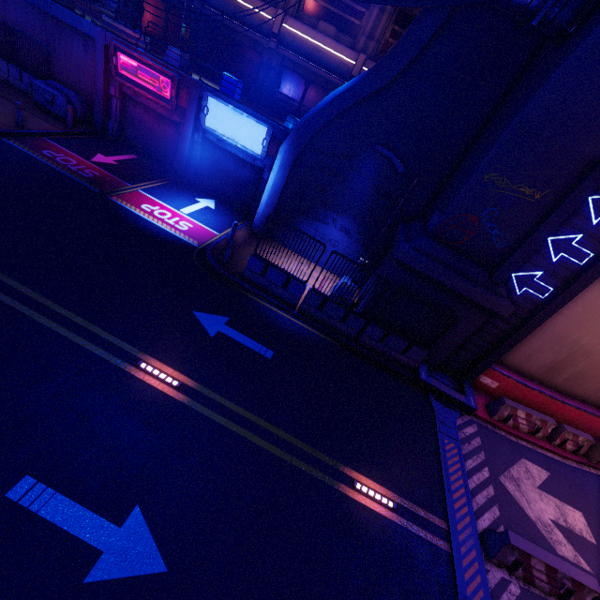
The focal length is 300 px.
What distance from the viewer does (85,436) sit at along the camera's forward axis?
602 centimetres

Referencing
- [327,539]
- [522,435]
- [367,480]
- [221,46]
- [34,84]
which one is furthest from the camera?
[221,46]

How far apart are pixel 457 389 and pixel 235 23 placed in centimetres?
2276

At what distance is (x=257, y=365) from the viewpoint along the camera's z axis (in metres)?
9.18

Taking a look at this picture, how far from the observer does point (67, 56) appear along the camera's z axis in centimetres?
1582

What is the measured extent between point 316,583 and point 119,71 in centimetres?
2145

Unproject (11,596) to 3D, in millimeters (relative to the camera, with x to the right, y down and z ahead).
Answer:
(-4069, 4188, 4234)

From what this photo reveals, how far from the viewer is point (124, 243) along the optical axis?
10.9 metres

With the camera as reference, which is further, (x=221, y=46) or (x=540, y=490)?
(x=221, y=46)

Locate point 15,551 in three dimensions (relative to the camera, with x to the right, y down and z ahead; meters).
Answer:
(-4.32, 3.82, 4.55)

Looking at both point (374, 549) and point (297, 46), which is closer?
point (374, 549)

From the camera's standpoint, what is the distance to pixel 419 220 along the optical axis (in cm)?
1242

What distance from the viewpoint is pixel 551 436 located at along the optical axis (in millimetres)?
12133

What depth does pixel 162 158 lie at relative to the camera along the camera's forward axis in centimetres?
1772

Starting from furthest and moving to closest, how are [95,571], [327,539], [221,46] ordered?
[221,46], [327,539], [95,571]

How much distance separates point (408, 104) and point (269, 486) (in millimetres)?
13279

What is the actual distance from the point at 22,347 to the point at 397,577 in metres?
9.69

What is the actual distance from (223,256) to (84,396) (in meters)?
6.87

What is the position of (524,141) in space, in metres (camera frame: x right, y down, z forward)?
(6.41, -4.54, 8.56)

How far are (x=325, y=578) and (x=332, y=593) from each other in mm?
239

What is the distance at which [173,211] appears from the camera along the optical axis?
46.1 feet

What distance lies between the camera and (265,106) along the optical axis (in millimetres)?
19484

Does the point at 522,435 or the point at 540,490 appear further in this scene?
the point at 522,435
